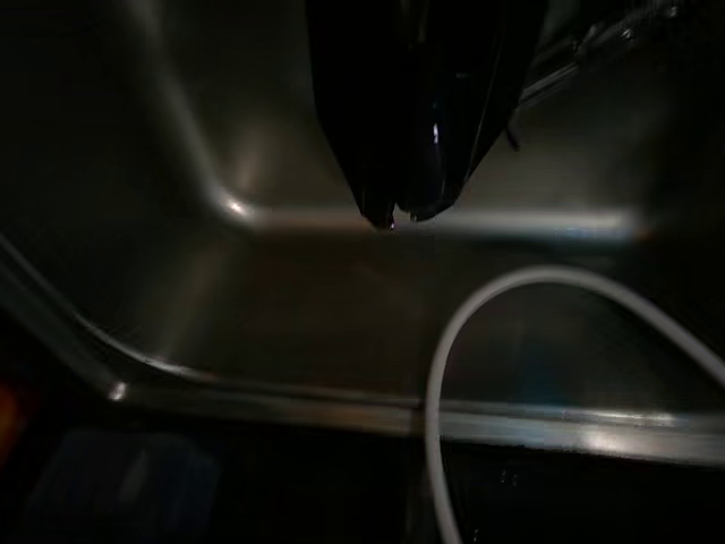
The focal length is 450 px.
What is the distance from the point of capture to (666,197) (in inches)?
14.88

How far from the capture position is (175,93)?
1.209ft

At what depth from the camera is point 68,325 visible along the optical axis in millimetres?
302

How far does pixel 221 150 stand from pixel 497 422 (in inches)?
12.94

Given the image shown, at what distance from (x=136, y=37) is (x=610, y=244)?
422mm

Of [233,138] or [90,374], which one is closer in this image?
[90,374]

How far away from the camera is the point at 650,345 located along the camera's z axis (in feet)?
1.118

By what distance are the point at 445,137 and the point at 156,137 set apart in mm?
363

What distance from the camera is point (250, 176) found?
0.434 meters

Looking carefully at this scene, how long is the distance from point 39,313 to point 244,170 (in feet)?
0.703

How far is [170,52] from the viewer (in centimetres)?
34.8

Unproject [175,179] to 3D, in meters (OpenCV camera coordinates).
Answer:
(-0.161, -0.093, 0.396)

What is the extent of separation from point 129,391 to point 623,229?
43.9cm

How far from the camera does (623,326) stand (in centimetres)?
35.3

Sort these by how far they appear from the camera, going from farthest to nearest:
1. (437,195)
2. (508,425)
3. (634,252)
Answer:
(634,252), (508,425), (437,195)

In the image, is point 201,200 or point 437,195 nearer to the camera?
point 437,195

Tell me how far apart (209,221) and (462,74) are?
39.8 cm

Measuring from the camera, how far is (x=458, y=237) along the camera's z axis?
0.431 m

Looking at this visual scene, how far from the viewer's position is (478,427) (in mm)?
324

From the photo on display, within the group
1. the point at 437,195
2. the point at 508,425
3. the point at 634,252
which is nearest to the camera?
the point at 437,195

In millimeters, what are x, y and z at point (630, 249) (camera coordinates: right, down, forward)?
(240, -31, 395)

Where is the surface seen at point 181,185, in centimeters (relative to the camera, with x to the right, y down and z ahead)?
(-15.8, -8.9, 40.4)
